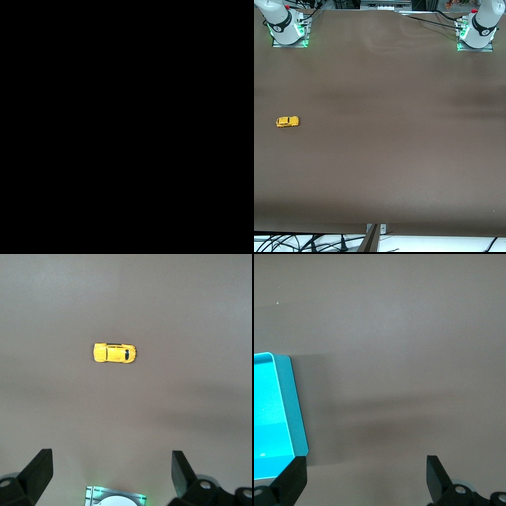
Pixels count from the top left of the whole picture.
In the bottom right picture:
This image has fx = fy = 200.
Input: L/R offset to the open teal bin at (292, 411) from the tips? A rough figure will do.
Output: 23 centimetres left.
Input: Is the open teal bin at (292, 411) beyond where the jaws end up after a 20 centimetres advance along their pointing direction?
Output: Yes.
